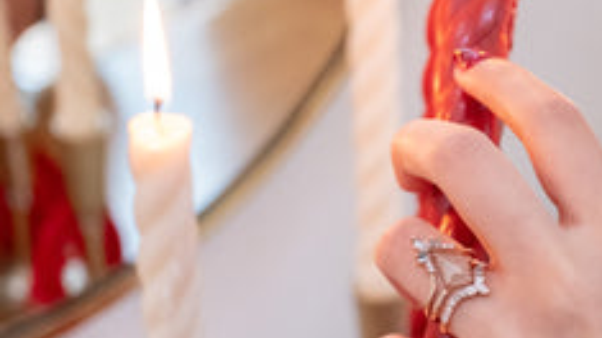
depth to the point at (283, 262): 81 cm.
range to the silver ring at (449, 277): 52 cm.
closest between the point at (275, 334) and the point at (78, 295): The point at (78, 295).
